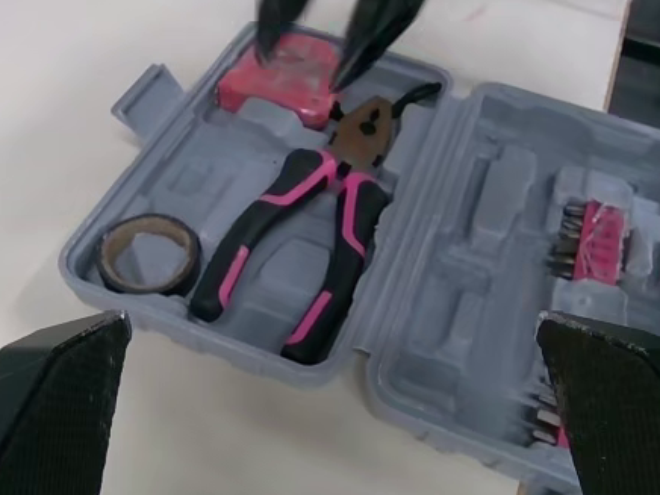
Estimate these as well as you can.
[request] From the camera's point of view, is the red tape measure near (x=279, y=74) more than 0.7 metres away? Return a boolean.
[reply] false
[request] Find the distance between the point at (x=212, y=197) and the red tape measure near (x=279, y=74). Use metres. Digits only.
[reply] 0.081
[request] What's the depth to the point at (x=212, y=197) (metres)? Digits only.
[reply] 0.272
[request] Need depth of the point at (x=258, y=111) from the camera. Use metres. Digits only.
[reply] 0.301
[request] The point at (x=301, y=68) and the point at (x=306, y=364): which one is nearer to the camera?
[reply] point at (x=306, y=364)
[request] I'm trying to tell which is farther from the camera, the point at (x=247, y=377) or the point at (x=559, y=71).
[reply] point at (x=559, y=71)
